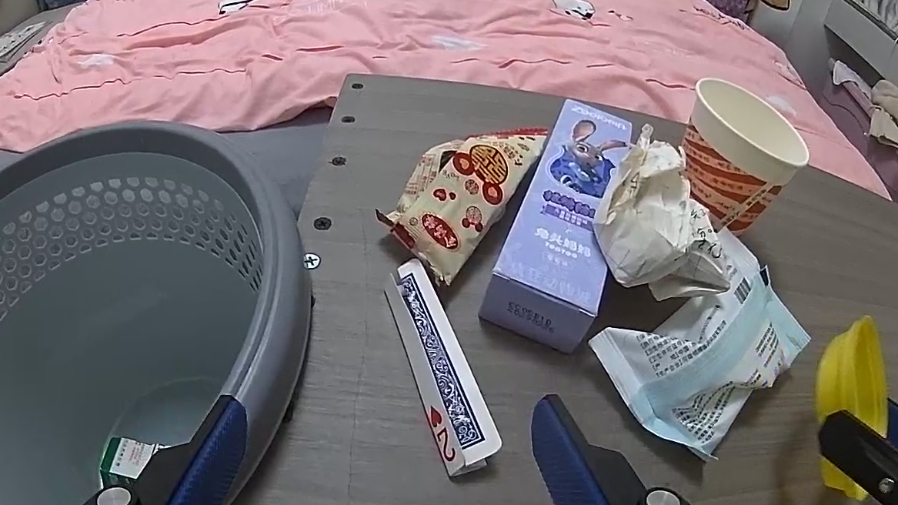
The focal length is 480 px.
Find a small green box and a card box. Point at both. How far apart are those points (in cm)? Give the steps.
Small green box: pixel (128, 454), depth ≈ 34.7 cm
Card box: pixel (440, 368), depth ≈ 17.2 cm
Gap in the image plane ≈ 26.7 cm
Depth gap = 34.7 - 17.2 = 17.5 cm
Straight-line distance = √(gap in the image plane² + depth gap²) = √(26.7² + 17.5²) = 31.9 cm
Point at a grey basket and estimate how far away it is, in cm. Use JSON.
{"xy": [78, 308], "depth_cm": 30.9}
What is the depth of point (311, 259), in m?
0.216
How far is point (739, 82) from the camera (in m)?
0.582
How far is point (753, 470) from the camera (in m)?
0.154
